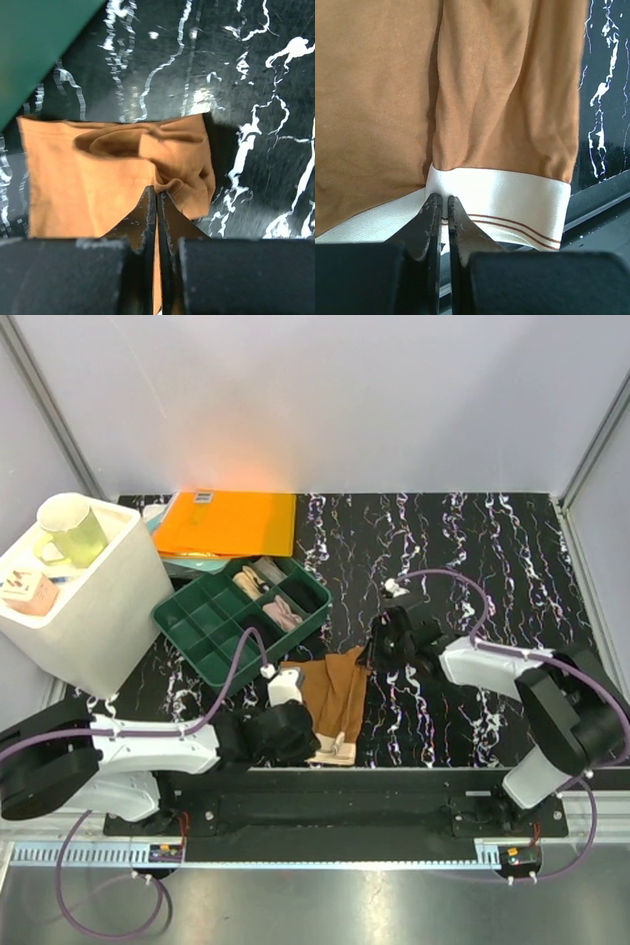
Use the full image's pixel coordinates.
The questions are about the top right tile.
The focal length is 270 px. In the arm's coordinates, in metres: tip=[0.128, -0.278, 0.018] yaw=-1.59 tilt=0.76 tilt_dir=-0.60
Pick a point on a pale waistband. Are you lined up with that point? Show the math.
Pale waistband: at (504, 201)
Where the gripper would land if lowered vertically: (446, 203)
Gap right in the picture: about 0.039 m
Gap up in the picture: about -0.004 m
Picture right, in the arm's axes = (cos(yaw), sin(yaw)) = (cos(-1.59), sin(-1.59)) = (-0.019, -1.000)
Picture up, in the arm's axes = (-sin(yaw), cos(yaw)) = (1.000, -0.019)
Move = gap right * picture right + gap up * picture up = 0.039 * (-0.019, -1.000) + (-0.004) * (1.000, -0.019) = (-0.005, -0.039) m
Goal = tip + move = (0.128, -0.278) + (-0.005, -0.039) = (0.123, -0.317) m
Length of the move = sqrt((-0.005)^2 + (-0.039)^2) = 0.039 m
Lined up (within 0.02 m)? 0.039 >= 0.02, so no
